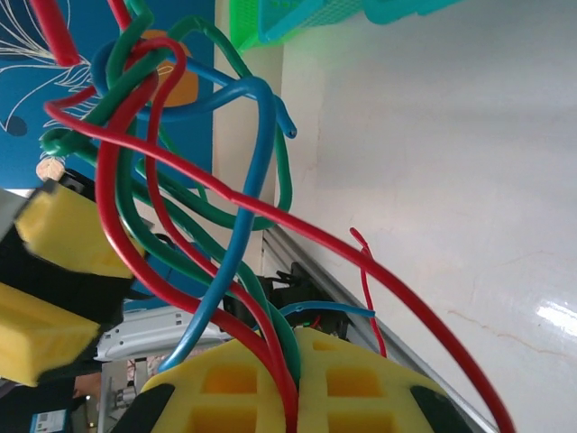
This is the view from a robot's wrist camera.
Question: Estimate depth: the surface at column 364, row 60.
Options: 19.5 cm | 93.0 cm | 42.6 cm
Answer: 42.6 cm

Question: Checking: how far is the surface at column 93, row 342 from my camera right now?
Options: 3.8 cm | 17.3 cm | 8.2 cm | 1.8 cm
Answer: 17.3 cm

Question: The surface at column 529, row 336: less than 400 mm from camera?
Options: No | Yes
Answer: Yes

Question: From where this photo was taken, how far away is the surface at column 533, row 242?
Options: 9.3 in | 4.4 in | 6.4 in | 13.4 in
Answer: 9.3 in

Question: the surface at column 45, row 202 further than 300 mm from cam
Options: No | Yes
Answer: No

